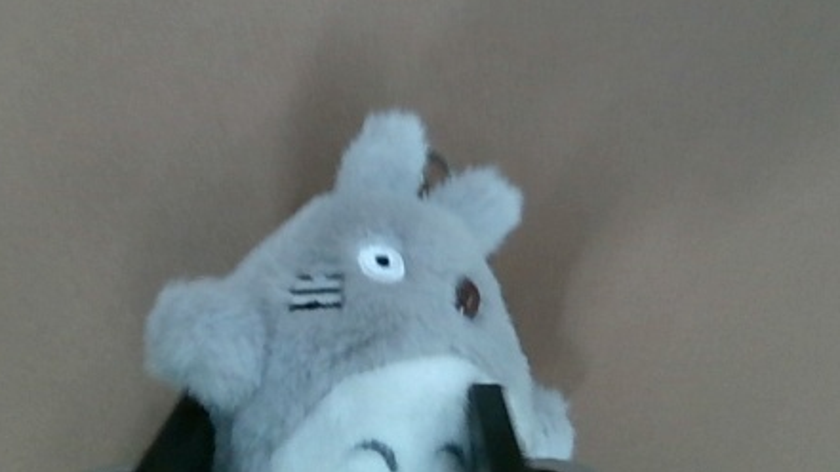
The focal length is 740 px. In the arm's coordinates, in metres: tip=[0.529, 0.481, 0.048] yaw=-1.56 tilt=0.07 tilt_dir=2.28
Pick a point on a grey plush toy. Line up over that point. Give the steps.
Grey plush toy: at (359, 425)
Going straight down, the gripper lands at: (342, 417)
Error right in the image: about 0.006 m
Error up in the image: about 0.016 m
Image right, in the arm's axes = (cos(yaw), sin(yaw)) = (cos(-1.56), sin(-1.56)) = (0.011, -1.000)
Image up, in the arm's axes = (-sin(yaw), cos(yaw)) = (1.000, 0.011)
Move = error right * image right + error up * image up = 0.006 * (0.011, -1.000) + 0.016 * (1.000, 0.011) = (0.016, -0.006) m
Target = tip + move = (0.529, 0.481) + (0.016, -0.006) = (0.545, 0.475) m
Length of the move = sqrt(0.016^2 + (-0.006)^2) = 0.017 m
Lined up to begin with (within 0.02 m)? 0.017 < 0.02, so yes
